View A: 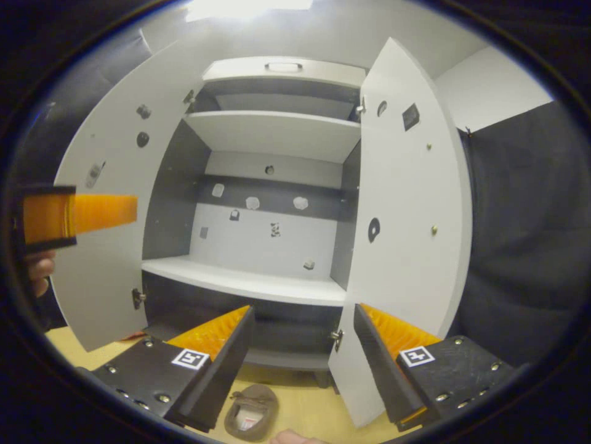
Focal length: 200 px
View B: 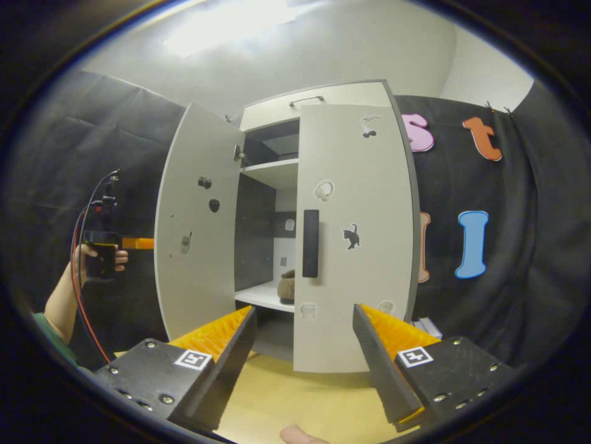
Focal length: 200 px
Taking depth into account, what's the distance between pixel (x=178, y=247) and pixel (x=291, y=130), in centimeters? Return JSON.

{"value_cm": 52.7}

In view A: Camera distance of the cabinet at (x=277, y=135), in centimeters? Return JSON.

{"value_cm": 52.6}

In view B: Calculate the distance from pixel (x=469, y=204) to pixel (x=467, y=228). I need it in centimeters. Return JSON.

{"value_cm": 11.0}

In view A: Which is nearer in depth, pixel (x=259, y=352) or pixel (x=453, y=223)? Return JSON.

{"value": "pixel (x=453, y=223)"}

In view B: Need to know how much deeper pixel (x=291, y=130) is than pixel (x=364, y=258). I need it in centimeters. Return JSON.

{"value_cm": 24.3}

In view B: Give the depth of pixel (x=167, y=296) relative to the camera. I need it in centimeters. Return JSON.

{"value_cm": 33.4}

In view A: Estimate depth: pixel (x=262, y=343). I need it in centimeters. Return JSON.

{"value_cm": 42.6}

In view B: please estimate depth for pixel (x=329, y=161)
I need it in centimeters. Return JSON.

{"value_cm": 38.0}

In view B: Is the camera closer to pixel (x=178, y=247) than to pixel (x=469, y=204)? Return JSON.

{"value": true}

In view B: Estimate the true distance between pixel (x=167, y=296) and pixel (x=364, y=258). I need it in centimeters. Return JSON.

{"value_cm": 43.0}

